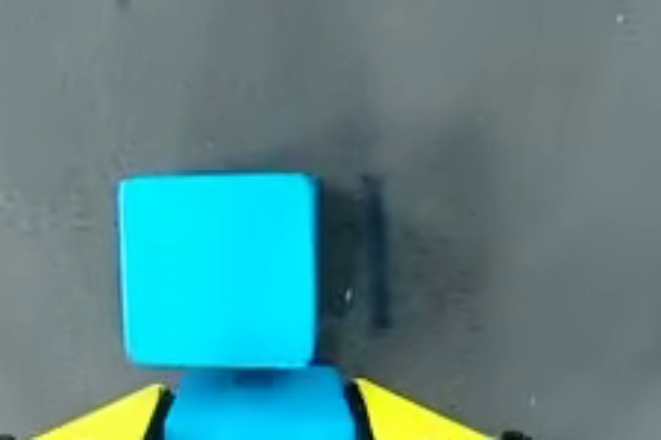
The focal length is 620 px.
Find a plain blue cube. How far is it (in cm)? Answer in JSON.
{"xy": [218, 247], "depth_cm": 9.2}
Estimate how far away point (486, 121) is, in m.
0.12
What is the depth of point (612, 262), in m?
0.11
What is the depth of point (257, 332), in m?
0.09
